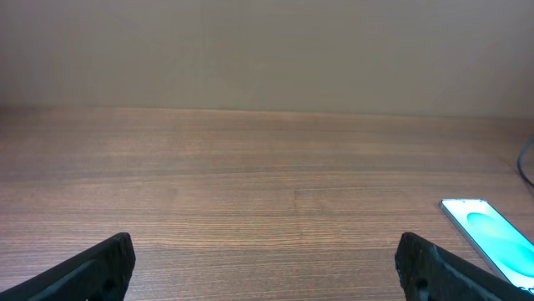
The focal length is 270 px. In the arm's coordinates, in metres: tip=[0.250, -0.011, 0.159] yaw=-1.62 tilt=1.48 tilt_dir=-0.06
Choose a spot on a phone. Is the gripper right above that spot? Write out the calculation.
Phone: at (505, 249)
Going straight down, the gripper lands: below the picture
Gap right in the picture: about 0.288 m
Gap up in the picture: about 0.144 m
Picture right, in the arm's axes = (cos(yaw), sin(yaw)) = (cos(-1.62), sin(-1.62)) = (-0.049, -0.999)
Picture up, in the arm's axes = (-sin(yaw), cos(yaw)) = (0.999, -0.049)
Move = gap right * picture right + gap up * picture up = 0.288 * (-0.049, -0.999) + 0.144 * (0.999, -0.049) = (0.130, -0.295) m
Goal = tip + move = (0.250, -0.011) + (0.130, -0.295) = (0.380, -0.306) m
Length of the move = sqrt(0.130^2 + (-0.295)^2) = 0.322 m
Lined up (within 0.02 m)? 0.322 >= 0.02, so no
